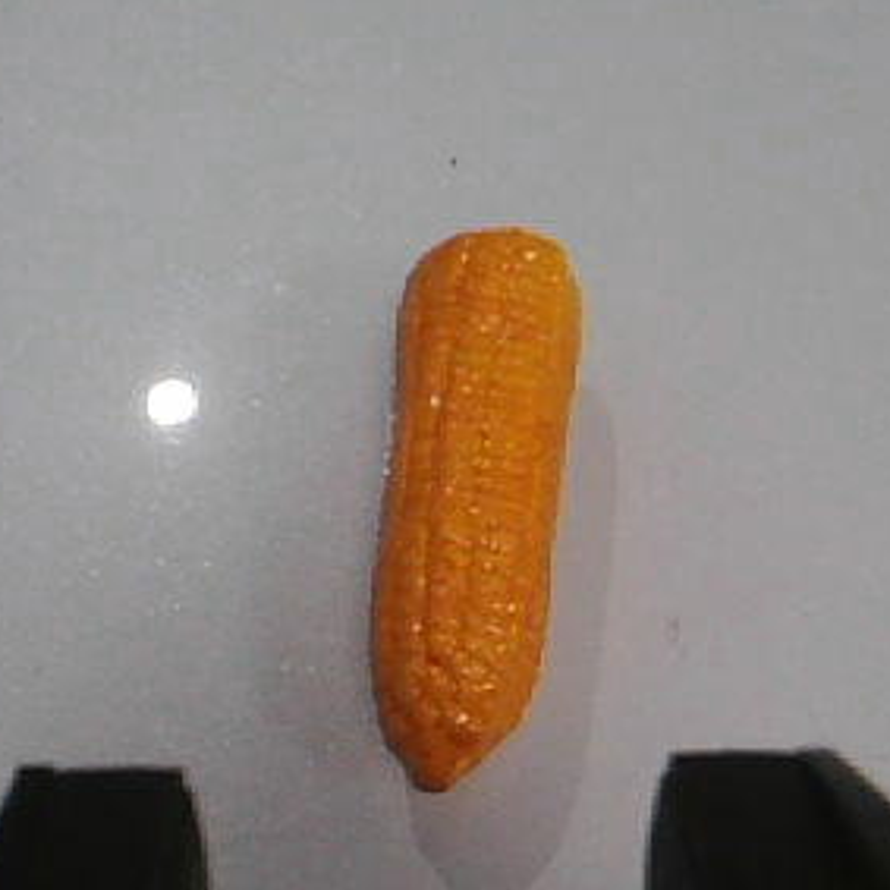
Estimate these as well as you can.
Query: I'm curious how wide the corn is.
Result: Approx. 3.7 centimetres.
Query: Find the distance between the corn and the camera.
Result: Approx. 35.5 centimetres.
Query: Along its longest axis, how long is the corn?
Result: Approx. 13.1 centimetres.
